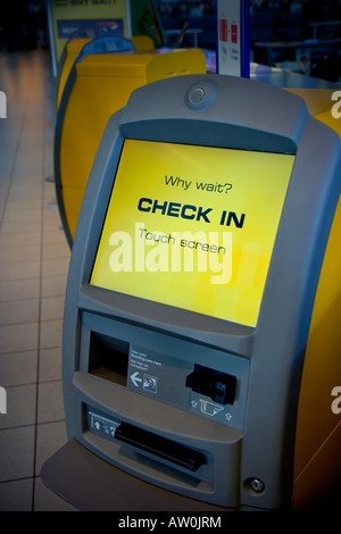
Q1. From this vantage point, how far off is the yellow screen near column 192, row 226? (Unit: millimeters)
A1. 1375 mm

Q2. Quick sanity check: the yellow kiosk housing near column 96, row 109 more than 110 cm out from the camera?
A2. Yes

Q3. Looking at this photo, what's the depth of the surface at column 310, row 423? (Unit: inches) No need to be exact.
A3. 53 in

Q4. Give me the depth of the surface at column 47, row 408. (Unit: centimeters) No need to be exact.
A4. 233 cm

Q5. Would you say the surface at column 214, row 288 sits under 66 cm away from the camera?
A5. No

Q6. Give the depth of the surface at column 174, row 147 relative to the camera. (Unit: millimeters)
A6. 1401 mm

